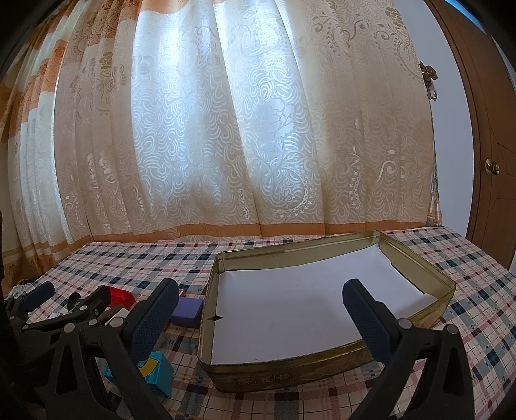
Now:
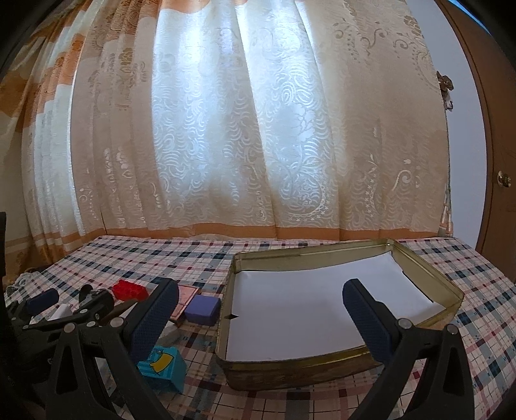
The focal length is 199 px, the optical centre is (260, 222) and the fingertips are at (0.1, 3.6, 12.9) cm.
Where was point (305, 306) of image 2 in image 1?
[291, 303]
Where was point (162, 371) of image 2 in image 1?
[147, 376]
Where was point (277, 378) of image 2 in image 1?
[264, 379]
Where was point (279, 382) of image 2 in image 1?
[266, 383]
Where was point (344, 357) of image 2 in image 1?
[334, 355]
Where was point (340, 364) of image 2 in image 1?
[329, 363]
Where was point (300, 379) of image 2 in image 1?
[288, 379]
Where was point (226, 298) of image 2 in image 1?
[208, 299]
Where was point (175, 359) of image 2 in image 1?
[160, 364]
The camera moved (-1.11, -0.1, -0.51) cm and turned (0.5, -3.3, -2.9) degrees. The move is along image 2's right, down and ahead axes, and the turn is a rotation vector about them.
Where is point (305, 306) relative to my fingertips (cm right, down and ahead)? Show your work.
Same point in image 1: (291, 303)
Lens distortion: small
Corrected for the turn = (291, 303) rotated by (-0.5, 3.3, 2.9) degrees = (299, 308)
Disparity in x = 299 − 305 = -6 px, too small to triangulate
Estimated depth ≈ 24.1 cm
Right of the camera ≈ 5.9 cm
Down from the camera ≈ 11.0 cm
From the fingertips = (right, down, depth) − fingertips = (5.9, 11.0, 24.1) − (0.1, 3.6, 12.9) = (5.8, 7.4, 11.2) cm
Would closing now pinch that exact spot? no
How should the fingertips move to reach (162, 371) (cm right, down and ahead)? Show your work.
Same point in image 1: (147, 376)
Lens distortion: too large to triangulate
Estimated depth ≈ 12.3 cm
Right of the camera ≈ -8.7 cm
Down from the camera ≈ 13.2 cm
From the fingertips = (right, down, depth) − fingertips = (-8.7, 13.2, 12.3) − (0.1, 3.6, 12.9) = (-8.8, 9.6, -0.6) cm
Would closing now pinch that exact spot? no
